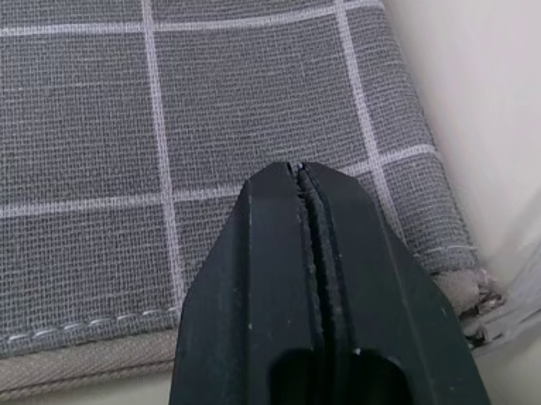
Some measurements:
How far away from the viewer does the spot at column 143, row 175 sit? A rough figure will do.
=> 98 mm
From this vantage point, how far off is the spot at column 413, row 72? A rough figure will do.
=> 119 mm
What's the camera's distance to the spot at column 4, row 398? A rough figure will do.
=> 91 mm
